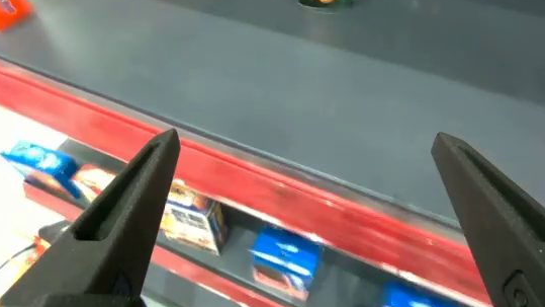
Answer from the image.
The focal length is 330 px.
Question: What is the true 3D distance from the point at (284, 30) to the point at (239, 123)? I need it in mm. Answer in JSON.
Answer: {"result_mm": 117}

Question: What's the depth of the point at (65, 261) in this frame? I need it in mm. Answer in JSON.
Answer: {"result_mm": 71}

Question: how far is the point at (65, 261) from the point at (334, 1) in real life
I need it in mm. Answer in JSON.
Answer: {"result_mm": 321}

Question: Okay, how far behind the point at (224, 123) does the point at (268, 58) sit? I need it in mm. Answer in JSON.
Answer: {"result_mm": 41}

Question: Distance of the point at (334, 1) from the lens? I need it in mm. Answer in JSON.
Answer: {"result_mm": 321}

